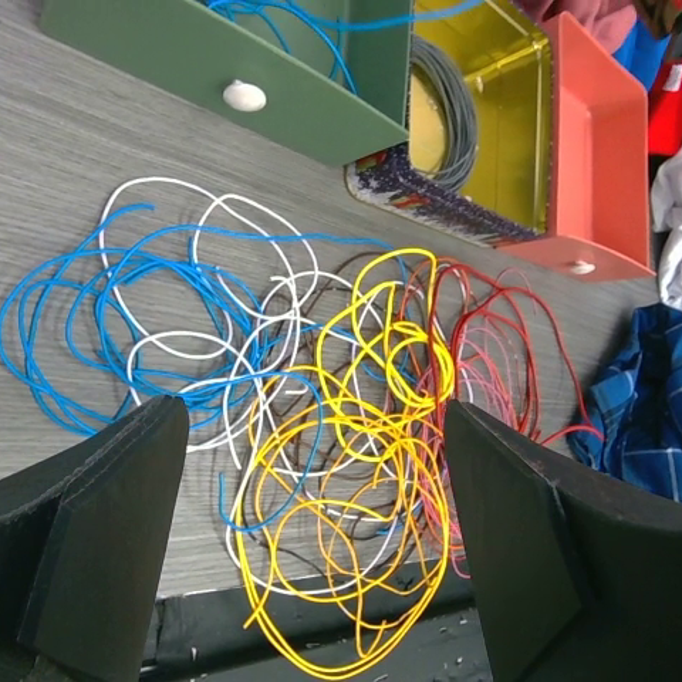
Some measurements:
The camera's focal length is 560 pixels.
To be in line with the green box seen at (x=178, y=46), the fingertips should slide 0.062 m to the left.
